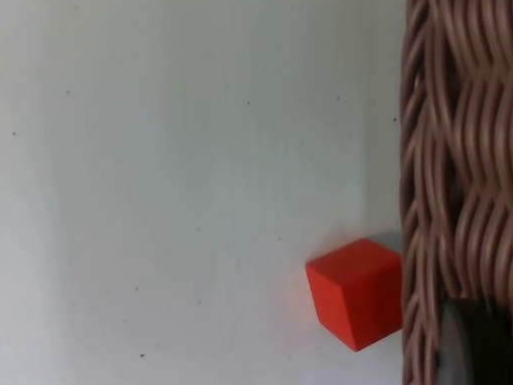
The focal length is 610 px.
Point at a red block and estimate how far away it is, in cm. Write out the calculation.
Pixel: (356, 279)
Edge pixels: (341, 247), (381, 339)
Span in pixels = √((381 − 341)² + (339 − 247)²) = 100 px
Physical span ≈ 3.9 cm
Distance from the camera = focal length × physical span ÷ span in pixels = 610 × 3.9 ÷ 100 = 23.8 cm
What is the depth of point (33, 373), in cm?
21.4
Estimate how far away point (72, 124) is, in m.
0.20
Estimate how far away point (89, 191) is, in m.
0.21
